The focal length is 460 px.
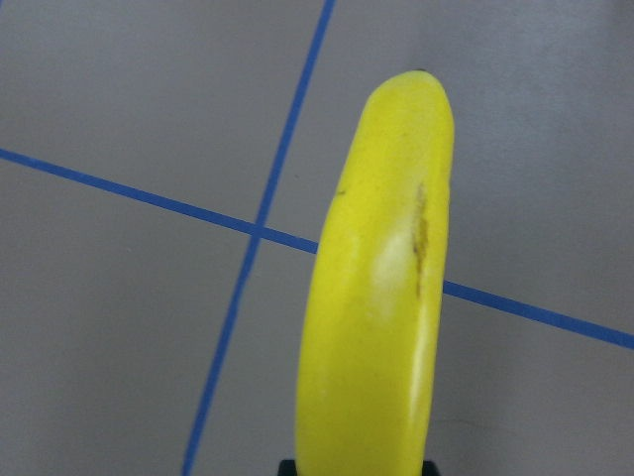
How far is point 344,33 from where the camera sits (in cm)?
40.8

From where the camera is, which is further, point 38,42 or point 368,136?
point 38,42

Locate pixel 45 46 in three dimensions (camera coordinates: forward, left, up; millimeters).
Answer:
(473, 283, 198)

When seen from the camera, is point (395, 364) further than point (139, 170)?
No

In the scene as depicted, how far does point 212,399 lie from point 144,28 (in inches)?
14.22

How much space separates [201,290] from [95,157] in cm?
17.3

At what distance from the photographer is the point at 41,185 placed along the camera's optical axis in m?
0.45

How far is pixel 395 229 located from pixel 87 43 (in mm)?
467

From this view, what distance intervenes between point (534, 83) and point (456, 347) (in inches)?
8.70

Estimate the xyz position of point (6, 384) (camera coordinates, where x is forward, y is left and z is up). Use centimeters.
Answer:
(43.4, 29.7, -14.1)

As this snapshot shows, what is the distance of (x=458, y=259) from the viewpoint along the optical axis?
362mm

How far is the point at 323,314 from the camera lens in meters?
0.12

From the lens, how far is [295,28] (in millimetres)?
417

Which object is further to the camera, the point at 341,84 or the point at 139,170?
the point at 139,170

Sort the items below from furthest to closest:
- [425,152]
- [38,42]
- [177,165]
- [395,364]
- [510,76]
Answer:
[38,42]
[177,165]
[510,76]
[425,152]
[395,364]

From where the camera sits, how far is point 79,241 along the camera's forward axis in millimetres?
436

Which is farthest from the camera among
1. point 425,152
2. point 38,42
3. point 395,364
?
point 38,42

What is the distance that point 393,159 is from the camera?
0.14m

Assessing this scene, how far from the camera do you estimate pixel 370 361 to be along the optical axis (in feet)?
0.37

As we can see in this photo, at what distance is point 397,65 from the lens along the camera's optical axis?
0.39m

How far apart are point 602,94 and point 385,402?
355 millimetres

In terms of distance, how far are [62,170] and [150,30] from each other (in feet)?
0.53

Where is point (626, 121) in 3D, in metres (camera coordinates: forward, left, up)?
(0.351, -0.239, 0.089)
